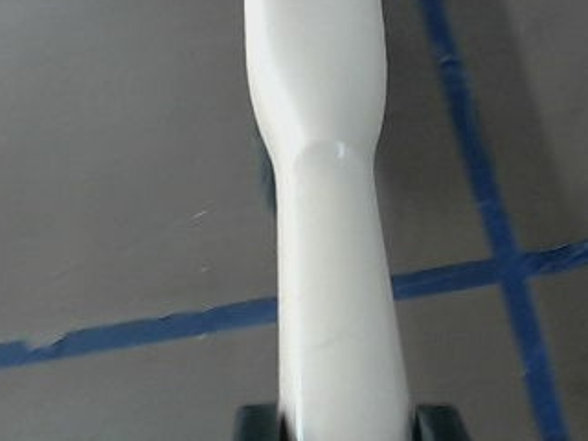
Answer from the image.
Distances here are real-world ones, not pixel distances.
Pixel [204, 160] and pixel [397, 101] sit about 0.082 metres from each other.
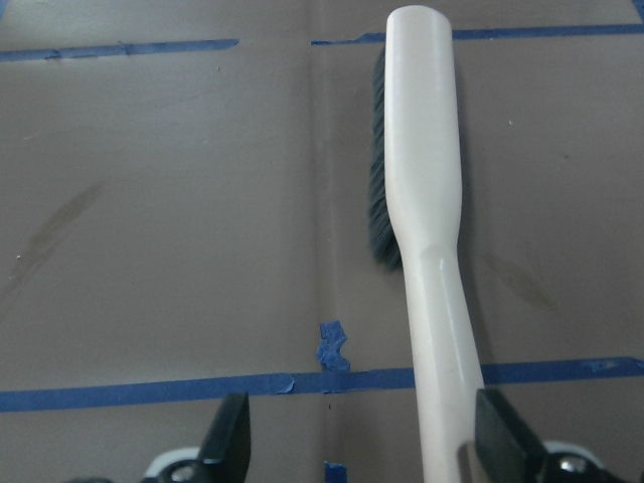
Pixel [516, 314] and pixel [261, 349] sit about 0.137 metres from each other.
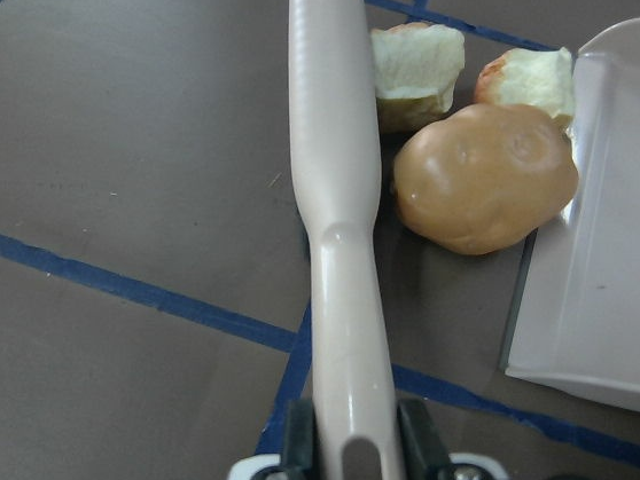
Pixel [112, 331] and pixel [506, 296] sit about 0.183 metres from each other.
